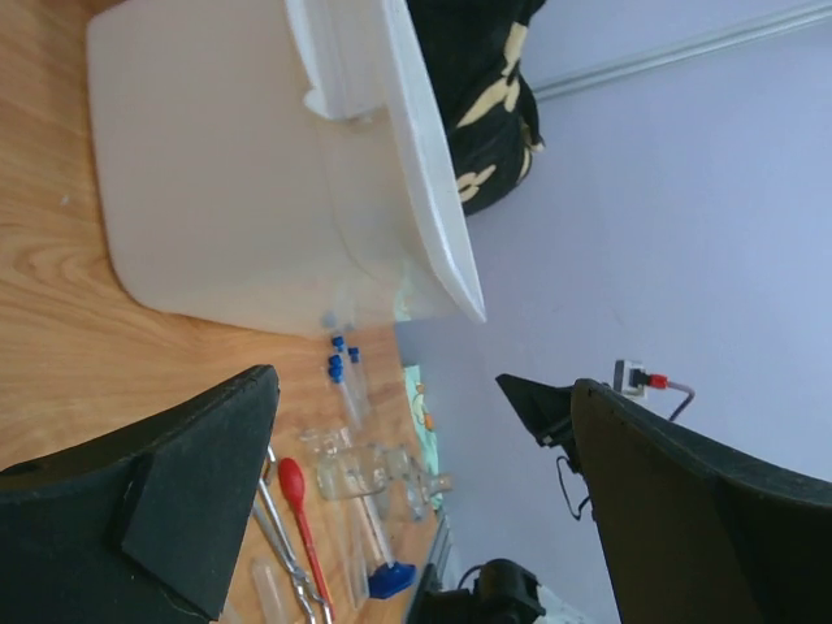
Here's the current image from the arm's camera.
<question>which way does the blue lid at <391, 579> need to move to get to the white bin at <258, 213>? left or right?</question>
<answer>Left.</answer>
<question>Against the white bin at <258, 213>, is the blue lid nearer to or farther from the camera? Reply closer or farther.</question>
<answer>Farther.</answer>
